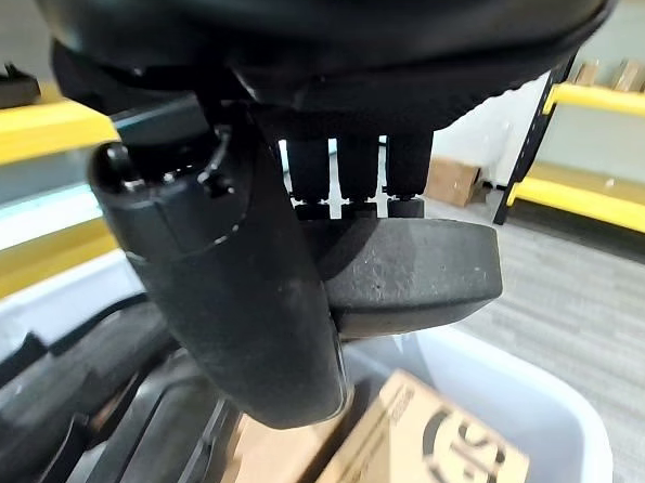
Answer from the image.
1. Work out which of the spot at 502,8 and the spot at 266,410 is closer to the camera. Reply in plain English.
Between the spot at 502,8 and the spot at 266,410, the one that comes first in depth is the spot at 502,8.
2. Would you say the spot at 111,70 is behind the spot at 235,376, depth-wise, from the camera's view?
no
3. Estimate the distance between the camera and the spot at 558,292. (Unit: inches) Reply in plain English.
The z-distance from the camera to the spot at 558,292 is 44.9in.
